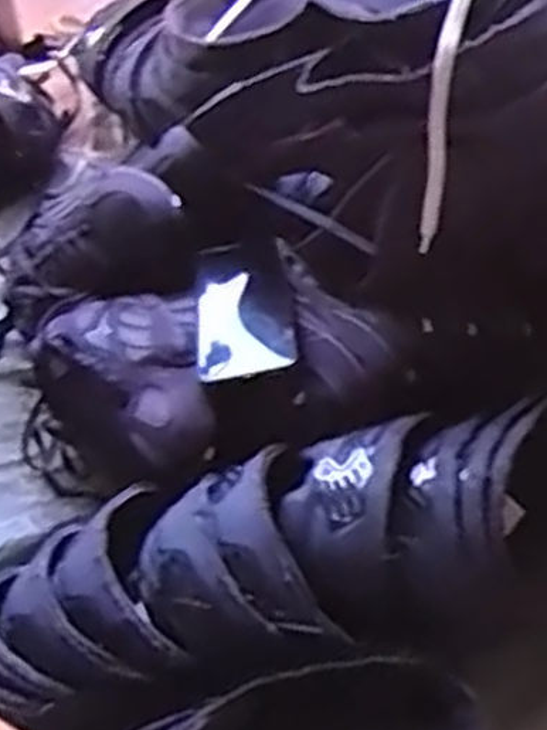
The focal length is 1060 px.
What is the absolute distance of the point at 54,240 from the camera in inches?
38.06

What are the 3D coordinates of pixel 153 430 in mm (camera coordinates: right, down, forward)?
(-94, 49, 847)

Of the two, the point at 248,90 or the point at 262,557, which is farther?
the point at 248,90

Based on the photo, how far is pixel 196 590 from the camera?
2.468 ft

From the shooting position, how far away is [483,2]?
63.0cm

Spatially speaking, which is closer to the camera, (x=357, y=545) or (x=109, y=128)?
(x=357, y=545)

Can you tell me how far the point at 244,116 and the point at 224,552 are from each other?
347 millimetres

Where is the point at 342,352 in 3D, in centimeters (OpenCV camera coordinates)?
(5.4, -1.2, 84.3)

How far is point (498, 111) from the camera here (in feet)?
2.14

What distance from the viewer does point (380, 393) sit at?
0.84 metres

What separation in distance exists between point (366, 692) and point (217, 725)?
0.339 ft

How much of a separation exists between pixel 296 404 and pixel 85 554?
193 mm

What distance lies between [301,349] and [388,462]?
0.12m

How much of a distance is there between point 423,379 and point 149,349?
0.730ft

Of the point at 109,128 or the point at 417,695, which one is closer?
the point at 417,695

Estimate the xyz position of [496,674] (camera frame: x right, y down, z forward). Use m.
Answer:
(0.171, 0.234, 0.852)

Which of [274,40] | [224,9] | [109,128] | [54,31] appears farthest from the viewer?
[54,31]

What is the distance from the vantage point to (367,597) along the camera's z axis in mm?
772

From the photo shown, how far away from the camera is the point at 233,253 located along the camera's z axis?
3.111 feet

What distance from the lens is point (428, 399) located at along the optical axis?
84.4 centimetres

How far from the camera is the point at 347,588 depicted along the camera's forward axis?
76.4cm

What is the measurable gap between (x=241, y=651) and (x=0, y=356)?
1.490 ft

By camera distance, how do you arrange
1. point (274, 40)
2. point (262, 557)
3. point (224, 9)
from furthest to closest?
point (224, 9), point (274, 40), point (262, 557)
